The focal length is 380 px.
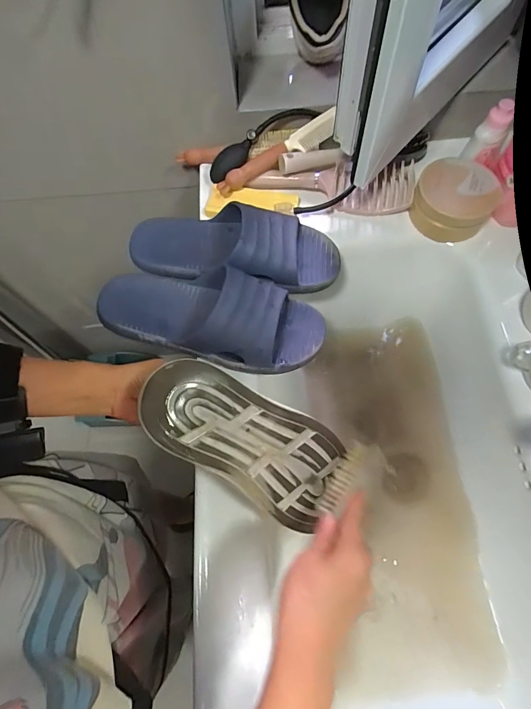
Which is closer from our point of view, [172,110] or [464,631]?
[464,631]

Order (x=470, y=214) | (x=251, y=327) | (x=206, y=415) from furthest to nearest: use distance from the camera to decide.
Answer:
(x=470, y=214), (x=251, y=327), (x=206, y=415)

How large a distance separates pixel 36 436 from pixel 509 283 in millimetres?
608

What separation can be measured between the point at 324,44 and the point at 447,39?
14.8 cm

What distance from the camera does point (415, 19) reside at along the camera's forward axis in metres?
0.332

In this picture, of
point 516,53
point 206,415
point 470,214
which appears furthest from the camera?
point 516,53

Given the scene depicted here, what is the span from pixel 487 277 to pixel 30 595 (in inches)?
23.97

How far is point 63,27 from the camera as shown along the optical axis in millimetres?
504

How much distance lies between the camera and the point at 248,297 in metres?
0.438

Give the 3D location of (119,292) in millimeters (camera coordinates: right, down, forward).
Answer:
(-189, -80, 488)

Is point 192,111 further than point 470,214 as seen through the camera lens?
Yes

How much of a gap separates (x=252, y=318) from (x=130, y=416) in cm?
17.1

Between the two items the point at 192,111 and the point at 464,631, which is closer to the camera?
the point at 464,631

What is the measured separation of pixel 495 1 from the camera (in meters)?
0.472

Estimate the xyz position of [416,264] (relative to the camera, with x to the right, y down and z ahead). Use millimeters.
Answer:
(224, -134, 559)

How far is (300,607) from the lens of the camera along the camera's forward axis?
280mm

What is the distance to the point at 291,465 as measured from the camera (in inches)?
15.00

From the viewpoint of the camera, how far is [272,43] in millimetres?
580

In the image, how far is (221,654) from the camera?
368mm

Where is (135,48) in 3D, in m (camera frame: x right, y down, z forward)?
(-0.187, -0.440, 0.541)

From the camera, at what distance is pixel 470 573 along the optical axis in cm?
46.6

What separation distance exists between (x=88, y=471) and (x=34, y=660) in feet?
1.115

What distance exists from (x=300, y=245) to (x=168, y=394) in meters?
0.292
